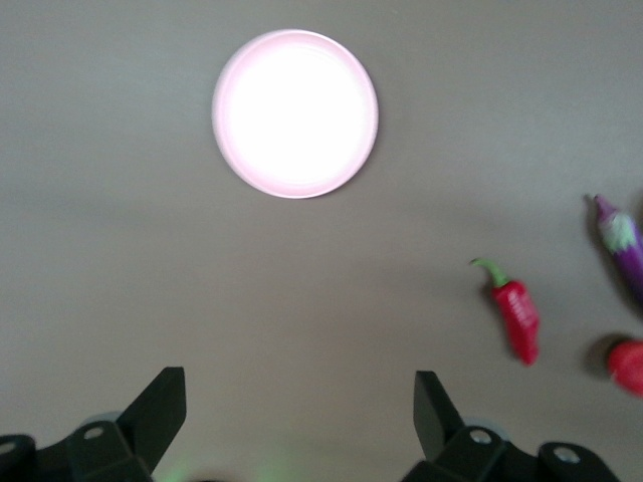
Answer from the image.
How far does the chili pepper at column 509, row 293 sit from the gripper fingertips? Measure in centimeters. 43.7 centimeters
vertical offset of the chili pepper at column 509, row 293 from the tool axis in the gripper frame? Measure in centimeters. 3.3 centimeters down
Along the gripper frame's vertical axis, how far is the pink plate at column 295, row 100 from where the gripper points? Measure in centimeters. 21.4 centimeters up
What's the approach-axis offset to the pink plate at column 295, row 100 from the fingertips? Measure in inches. 13.5 inches
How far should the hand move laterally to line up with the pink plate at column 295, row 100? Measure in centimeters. 2.6 centimeters to the left
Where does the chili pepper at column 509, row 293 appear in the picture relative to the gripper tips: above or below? above
